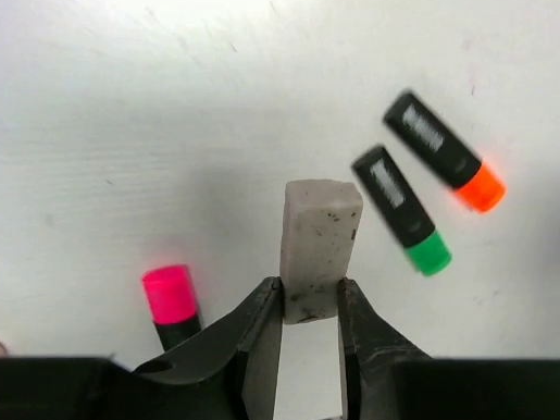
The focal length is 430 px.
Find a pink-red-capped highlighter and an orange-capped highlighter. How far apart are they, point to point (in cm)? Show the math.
Pink-red-capped highlighter: pixel (168, 287), depth ≈ 25.8 cm
Orange-capped highlighter: pixel (410, 119), depth ≈ 26.0 cm
Gap in the image plane ≈ 18.0 cm
Depth gap = 26.0 − 25.8 = 0.2 cm
Distance = √(gap in the image plane² + depth gap²) = √(18.0² + 0.2²) = 18.0 cm
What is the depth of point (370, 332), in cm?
9.4
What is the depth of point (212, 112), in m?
0.24
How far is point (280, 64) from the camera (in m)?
0.24
